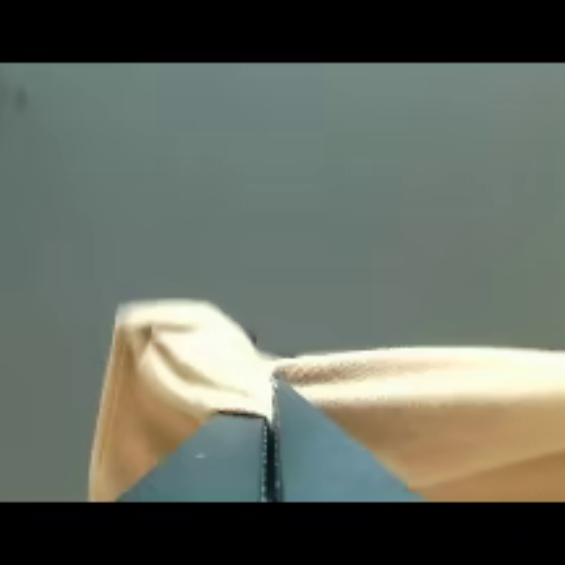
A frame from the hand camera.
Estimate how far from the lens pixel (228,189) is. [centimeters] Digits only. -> 30.2
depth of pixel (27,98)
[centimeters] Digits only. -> 30.6
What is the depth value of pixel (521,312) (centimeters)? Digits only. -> 30.0
